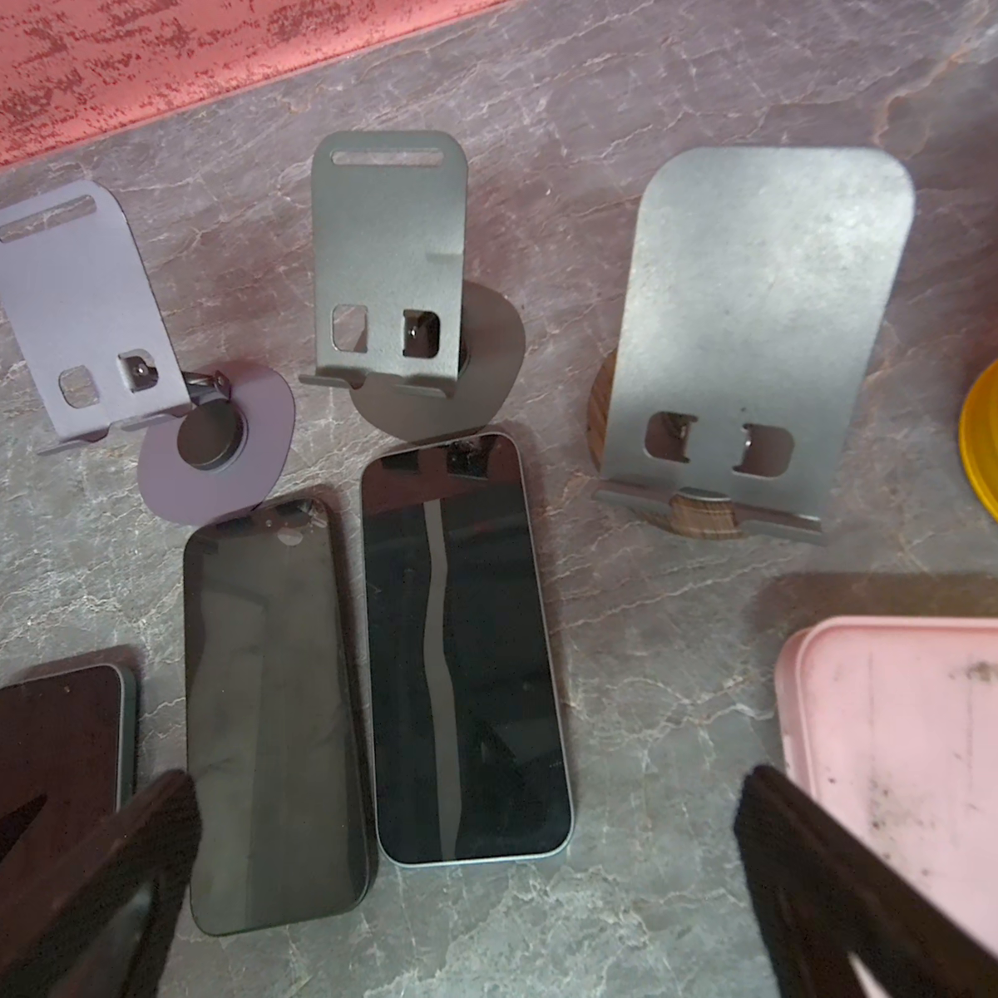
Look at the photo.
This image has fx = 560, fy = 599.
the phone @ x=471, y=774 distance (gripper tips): 11.5 centimeters
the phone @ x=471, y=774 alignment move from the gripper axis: 0.6 centimeters right, 8.8 centimeters down
